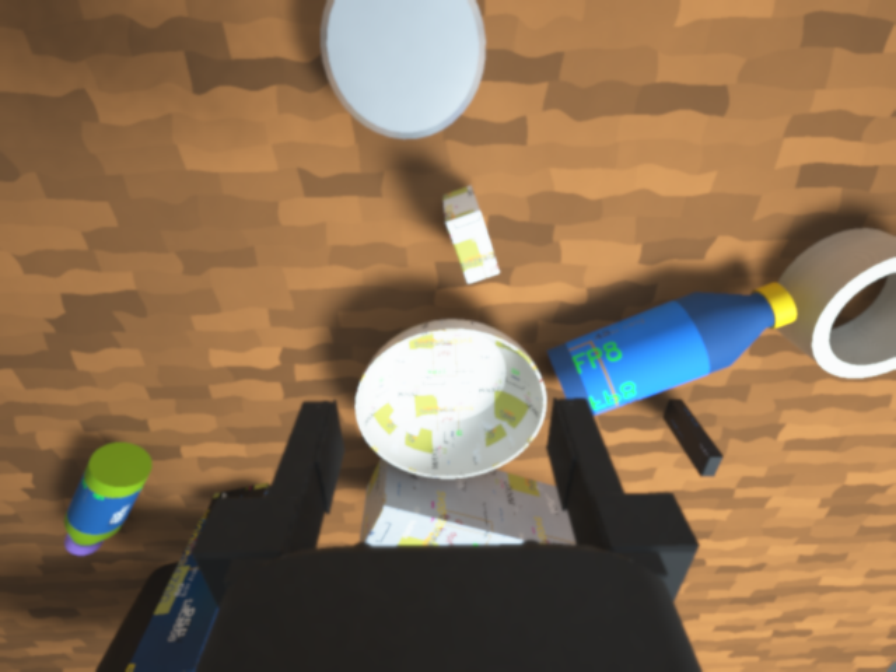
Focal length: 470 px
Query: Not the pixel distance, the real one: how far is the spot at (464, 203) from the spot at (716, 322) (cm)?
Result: about 19 cm
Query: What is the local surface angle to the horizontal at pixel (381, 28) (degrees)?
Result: about 0 deg
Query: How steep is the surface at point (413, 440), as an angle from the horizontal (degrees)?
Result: about 58 deg
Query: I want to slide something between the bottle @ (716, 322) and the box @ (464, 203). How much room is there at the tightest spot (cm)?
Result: about 9 cm
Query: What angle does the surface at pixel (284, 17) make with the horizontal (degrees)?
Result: about 0 deg
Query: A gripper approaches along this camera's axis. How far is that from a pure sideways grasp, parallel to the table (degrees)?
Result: about 59 deg
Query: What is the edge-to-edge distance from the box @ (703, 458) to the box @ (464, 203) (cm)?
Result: about 22 cm
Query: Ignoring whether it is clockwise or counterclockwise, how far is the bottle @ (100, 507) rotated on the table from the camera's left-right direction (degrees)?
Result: about 55 deg
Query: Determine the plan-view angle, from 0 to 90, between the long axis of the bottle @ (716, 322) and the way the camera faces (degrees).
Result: about 69 deg
